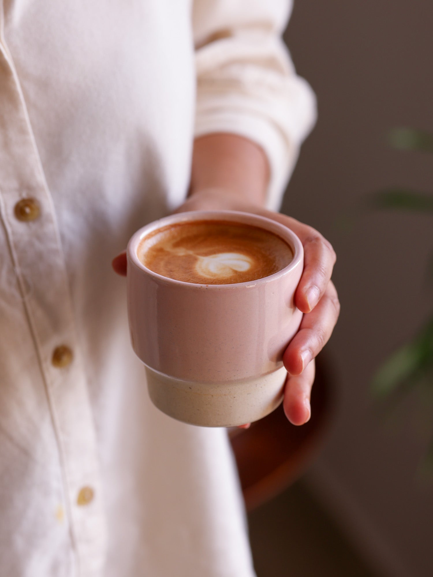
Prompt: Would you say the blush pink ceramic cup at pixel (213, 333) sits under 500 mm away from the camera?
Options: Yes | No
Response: Yes

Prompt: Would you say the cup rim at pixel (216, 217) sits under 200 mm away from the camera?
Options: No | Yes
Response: No

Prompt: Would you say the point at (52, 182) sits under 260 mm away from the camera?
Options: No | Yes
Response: No

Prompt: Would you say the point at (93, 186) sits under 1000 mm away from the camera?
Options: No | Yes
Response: Yes

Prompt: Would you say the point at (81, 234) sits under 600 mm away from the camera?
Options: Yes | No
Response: Yes

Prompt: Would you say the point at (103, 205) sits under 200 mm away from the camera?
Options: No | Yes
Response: No

